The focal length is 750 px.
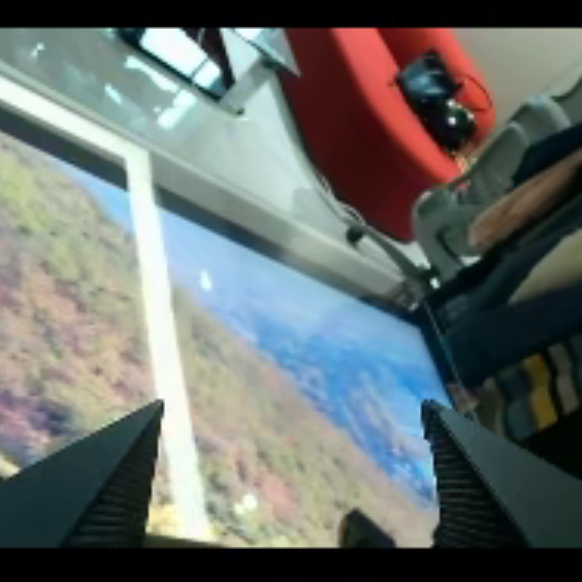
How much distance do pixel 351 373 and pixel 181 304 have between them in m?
0.288

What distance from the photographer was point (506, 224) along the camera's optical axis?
5.172 feet

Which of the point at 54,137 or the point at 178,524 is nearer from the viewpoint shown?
the point at 178,524

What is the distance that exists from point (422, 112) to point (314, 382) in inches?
167.60

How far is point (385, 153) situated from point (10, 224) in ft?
11.486

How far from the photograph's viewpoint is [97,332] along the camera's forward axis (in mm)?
675

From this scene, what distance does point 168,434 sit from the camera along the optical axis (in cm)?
65.9

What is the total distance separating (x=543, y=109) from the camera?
3.555m

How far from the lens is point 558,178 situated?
4.952 feet

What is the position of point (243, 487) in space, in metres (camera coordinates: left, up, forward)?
(0.045, -0.183, 0.687)

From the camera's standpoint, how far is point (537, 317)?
131.6 cm

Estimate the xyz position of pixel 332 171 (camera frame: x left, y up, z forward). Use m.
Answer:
(-0.230, 0.658, 4.119)

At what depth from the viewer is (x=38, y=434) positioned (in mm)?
558

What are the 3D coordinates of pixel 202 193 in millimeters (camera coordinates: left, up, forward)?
(120, 133, 1011)

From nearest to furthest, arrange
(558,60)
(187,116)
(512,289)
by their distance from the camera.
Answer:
(512,289) → (187,116) → (558,60)

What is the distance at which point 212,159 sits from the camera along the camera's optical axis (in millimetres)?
3093

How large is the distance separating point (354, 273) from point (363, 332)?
0.615ft

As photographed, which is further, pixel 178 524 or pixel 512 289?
pixel 512 289

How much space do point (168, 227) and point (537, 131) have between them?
9.900ft

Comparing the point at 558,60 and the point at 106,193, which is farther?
the point at 558,60

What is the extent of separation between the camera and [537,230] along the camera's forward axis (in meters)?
1.524

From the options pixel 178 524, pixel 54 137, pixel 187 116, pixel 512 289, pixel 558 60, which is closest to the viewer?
pixel 178 524

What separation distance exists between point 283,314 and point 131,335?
0.285m
